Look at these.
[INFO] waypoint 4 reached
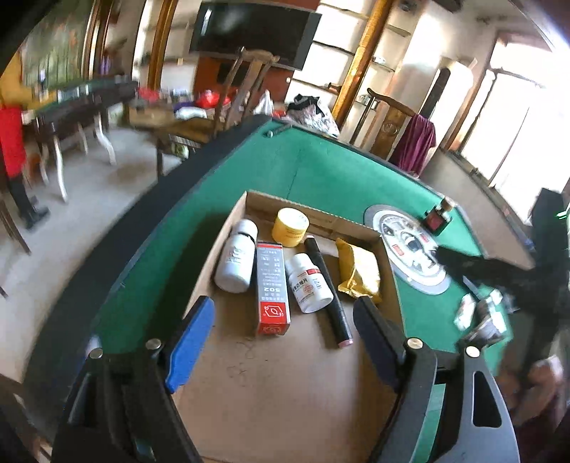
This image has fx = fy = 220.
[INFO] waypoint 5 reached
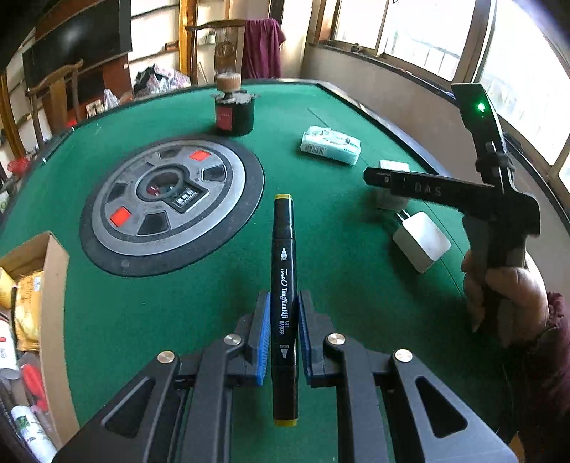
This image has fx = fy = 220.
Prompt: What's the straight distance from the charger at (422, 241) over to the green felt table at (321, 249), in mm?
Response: 97 millimeters

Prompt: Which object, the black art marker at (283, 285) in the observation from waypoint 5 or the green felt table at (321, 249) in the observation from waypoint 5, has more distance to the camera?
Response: the green felt table

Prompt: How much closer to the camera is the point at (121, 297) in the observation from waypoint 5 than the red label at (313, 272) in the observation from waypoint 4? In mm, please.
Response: 74 millimeters

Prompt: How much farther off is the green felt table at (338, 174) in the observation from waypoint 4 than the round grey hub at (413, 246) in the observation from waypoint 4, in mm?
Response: 105 millimeters

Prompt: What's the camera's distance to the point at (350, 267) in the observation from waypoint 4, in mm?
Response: 250 millimeters

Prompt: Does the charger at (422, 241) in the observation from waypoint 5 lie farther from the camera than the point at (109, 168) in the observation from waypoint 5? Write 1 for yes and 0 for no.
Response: 0

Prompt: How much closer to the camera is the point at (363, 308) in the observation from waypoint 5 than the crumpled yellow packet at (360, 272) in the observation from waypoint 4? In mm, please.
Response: 84 millimeters

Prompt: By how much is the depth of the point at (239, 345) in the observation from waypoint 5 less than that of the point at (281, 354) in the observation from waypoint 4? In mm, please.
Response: 111 millimeters

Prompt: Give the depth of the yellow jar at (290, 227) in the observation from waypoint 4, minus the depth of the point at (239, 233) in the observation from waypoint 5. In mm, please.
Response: 67 millimeters

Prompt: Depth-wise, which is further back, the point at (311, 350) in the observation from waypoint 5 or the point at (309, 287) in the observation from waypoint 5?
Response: the point at (309, 287) in the observation from waypoint 5

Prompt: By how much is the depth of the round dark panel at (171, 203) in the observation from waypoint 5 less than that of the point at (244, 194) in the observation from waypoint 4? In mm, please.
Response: 73 millimeters

